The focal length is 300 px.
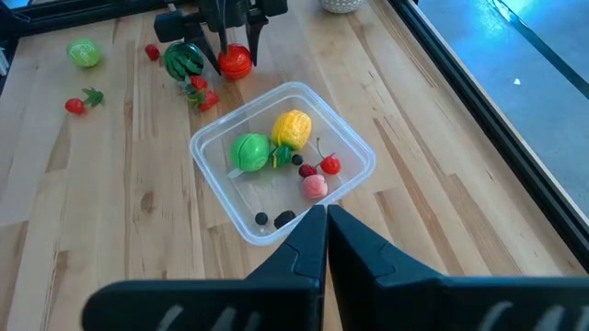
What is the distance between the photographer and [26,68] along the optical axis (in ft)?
1.73

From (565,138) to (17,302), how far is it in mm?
1798

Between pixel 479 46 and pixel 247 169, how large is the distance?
5.626ft

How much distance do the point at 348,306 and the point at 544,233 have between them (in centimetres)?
39.2

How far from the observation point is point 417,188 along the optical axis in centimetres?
38.7

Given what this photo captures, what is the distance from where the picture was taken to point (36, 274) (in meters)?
0.35

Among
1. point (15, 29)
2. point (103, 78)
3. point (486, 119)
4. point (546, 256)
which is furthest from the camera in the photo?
point (15, 29)

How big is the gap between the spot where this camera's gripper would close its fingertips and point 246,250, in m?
0.27

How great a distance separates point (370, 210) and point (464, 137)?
177 millimetres

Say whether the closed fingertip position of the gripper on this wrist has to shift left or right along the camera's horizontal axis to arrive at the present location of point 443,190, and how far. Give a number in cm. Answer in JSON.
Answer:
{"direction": "right", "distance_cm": 17.3}

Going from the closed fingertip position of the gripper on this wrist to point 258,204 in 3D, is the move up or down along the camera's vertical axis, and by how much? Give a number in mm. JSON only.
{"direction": "down", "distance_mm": 29}

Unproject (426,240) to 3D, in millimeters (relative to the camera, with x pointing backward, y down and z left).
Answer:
(-355, 87, -151)

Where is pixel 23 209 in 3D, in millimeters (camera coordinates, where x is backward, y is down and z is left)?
(-396, 56, 365)

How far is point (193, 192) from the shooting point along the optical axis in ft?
1.30

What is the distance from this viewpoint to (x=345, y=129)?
0.43 m

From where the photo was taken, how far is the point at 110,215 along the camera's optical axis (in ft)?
1.27

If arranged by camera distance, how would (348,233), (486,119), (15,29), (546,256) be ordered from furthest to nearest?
(15,29) → (486,119) → (546,256) → (348,233)

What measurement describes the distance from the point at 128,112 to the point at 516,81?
1.71 metres

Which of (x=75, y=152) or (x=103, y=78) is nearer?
(x=75, y=152)

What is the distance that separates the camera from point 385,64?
0.49 metres

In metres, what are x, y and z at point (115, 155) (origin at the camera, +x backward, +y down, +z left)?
(-0.430, -0.016, 0.263)

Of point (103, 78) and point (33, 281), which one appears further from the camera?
point (103, 78)

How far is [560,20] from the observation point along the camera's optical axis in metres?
1.67

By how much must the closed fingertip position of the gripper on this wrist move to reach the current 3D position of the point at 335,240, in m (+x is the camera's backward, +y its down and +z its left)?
(0.021, 0.003, 0.000)

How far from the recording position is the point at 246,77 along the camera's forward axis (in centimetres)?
49.3

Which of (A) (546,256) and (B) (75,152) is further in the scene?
(B) (75,152)

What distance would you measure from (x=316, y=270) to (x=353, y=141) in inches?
14.61
